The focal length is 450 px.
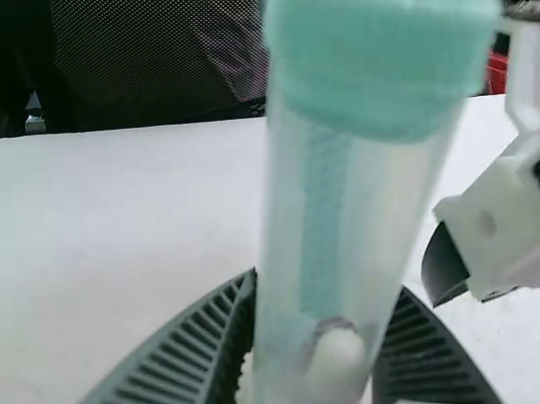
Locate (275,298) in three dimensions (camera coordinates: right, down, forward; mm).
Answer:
(1, 21, 96)

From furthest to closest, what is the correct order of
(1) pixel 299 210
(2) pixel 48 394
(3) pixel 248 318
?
(2) pixel 48 394 → (3) pixel 248 318 → (1) pixel 299 210

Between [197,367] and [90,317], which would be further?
[90,317]

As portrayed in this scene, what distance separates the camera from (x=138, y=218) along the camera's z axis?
0.348m

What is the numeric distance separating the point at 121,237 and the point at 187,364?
0.257 meters

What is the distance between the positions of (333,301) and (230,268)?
217 millimetres

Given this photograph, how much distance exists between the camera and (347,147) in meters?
0.071

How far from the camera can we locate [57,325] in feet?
0.899

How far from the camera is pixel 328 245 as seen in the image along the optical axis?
0.271 ft

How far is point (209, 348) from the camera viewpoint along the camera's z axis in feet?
0.321

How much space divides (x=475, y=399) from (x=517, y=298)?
0.762ft

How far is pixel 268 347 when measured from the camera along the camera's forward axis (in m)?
0.105

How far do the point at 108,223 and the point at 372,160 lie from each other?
12.10 inches

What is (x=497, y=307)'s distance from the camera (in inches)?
10.75

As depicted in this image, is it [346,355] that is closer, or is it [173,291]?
[346,355]

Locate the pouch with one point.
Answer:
[365,152]

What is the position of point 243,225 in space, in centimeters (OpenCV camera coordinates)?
(-2.0, 1.8, 33.7)

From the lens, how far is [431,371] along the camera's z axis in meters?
0.089
